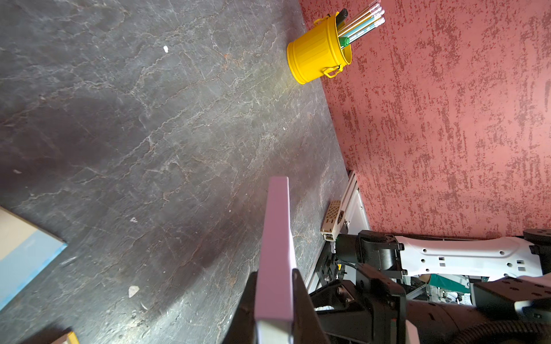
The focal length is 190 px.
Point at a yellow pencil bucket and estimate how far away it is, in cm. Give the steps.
Location: (316, 56)
Opposite edges: (288, 65), (338, 42)
Apparent size = sqrt((338 - 288)^2 + (65 - 42)^2) = 55 px
Actual size ≈ 11.2 cm
Depth = focal length * actual size / apparent size = 190 * 11.2 / 55 = 38.7 cm
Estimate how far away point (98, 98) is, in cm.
17.3
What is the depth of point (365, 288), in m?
0.184
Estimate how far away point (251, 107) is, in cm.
32.9
